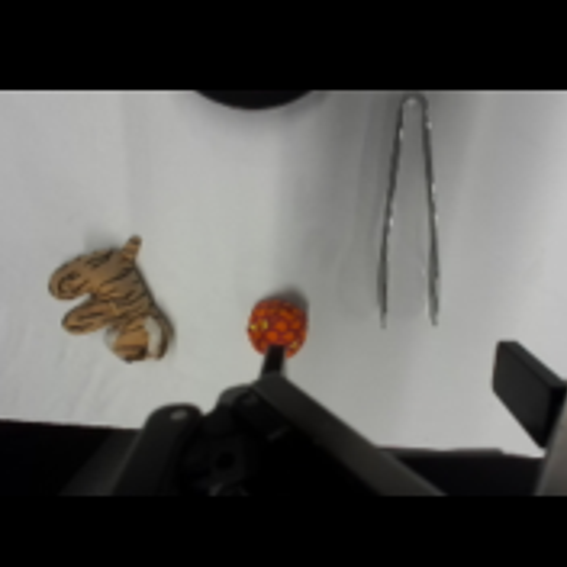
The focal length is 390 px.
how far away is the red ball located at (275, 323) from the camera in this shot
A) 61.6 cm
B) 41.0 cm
B)
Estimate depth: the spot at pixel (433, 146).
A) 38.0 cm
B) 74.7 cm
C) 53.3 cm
A)
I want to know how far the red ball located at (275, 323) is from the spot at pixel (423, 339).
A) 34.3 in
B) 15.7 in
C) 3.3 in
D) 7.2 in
D)
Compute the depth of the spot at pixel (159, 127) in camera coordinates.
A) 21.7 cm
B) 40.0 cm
B)
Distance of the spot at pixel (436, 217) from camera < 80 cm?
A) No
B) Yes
B)
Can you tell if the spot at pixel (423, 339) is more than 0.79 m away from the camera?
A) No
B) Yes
A)
